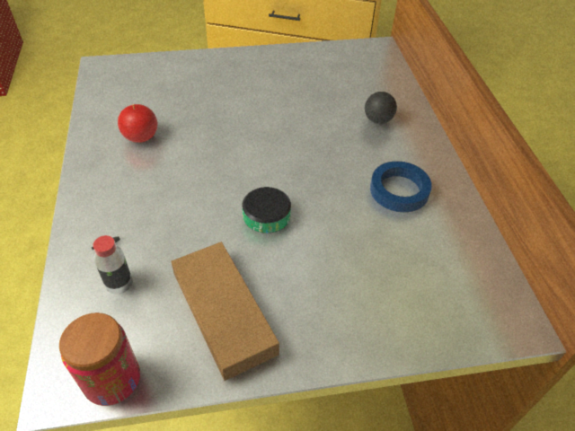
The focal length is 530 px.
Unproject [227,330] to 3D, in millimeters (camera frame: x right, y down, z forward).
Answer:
(-84, 163, 741)

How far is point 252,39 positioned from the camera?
1.988 m

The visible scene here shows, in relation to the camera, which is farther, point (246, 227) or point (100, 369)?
point (246, 227)

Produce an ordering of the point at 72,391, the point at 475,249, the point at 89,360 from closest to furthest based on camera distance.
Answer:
the point at 89,360 < the point at 72,391 < the point at 475,249

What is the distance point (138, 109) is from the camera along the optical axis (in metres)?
1.015

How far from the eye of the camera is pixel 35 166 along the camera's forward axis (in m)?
2.174

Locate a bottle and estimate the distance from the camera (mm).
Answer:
[111, 265], 768 mm

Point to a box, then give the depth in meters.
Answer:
(225, 311), 0.762 meters

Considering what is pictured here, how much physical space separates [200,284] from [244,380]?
0.157 m

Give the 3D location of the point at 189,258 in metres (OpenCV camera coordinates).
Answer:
(-0.154, 0.067, 0.823)

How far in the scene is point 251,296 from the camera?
2.557ft

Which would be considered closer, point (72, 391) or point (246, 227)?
point (72, 391)

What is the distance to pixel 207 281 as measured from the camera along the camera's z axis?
2.609ft

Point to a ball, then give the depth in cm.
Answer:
(380,107), 106.2 cm

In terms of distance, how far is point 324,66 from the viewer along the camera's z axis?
1.248m

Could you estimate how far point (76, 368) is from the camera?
62.3cm

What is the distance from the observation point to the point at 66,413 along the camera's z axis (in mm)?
697

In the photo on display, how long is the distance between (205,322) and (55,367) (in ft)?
0.715

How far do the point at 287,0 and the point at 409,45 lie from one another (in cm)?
75.3

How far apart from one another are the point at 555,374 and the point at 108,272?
0.698m
